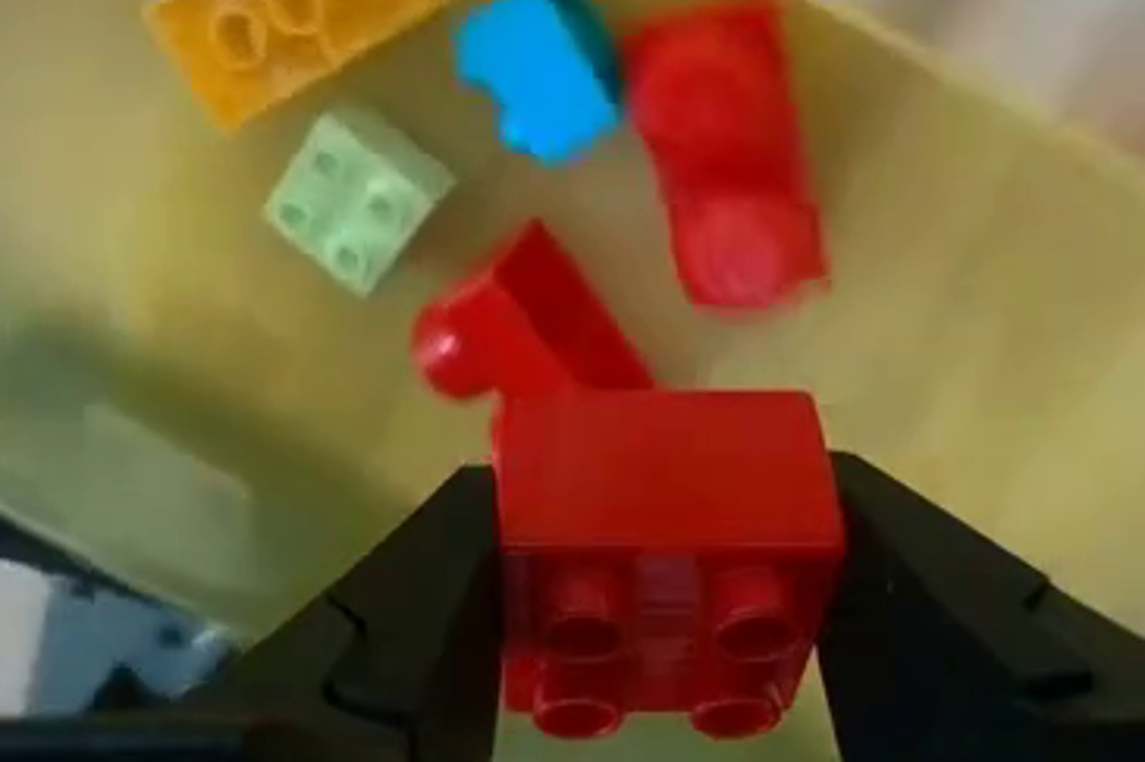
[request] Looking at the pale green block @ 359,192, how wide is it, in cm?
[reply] About 3.1 cm across.
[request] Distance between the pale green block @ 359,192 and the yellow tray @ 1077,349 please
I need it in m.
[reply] ~0.168 m
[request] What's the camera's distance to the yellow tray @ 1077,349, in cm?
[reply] Around 23.1 cm.
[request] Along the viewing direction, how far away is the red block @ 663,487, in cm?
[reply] About 9.2 cm.
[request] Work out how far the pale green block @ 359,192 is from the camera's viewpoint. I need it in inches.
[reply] Depth: 9.1 in.
